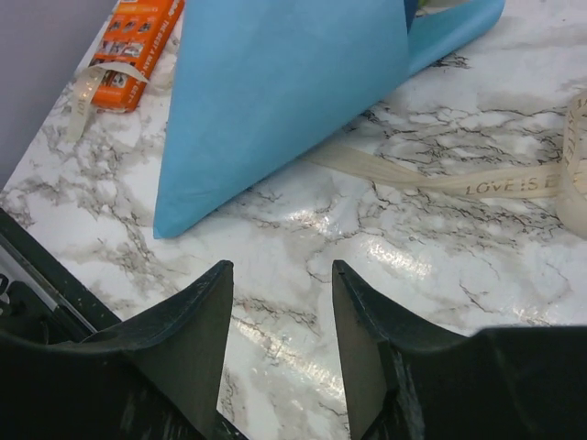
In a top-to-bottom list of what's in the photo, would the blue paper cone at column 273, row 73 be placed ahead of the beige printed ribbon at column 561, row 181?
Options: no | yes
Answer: yes
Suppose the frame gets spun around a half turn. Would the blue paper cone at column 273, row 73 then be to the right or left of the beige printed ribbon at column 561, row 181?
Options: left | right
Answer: right
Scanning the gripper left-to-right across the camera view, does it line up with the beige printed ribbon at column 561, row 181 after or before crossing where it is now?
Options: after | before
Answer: after
